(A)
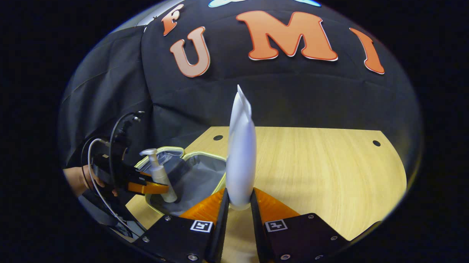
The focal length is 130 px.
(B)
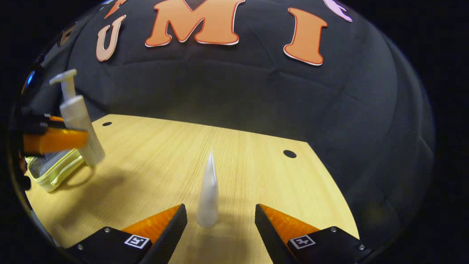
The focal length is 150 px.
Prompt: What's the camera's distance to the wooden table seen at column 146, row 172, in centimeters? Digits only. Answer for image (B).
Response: 29.1

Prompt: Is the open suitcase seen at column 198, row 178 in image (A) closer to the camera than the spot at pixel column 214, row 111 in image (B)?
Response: Yes

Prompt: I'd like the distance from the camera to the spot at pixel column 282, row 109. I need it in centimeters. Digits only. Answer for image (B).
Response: 52.6

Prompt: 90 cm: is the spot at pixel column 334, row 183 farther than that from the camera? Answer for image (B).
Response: No

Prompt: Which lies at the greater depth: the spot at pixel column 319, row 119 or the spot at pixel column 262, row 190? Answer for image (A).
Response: spot at pixel column 319, row 119

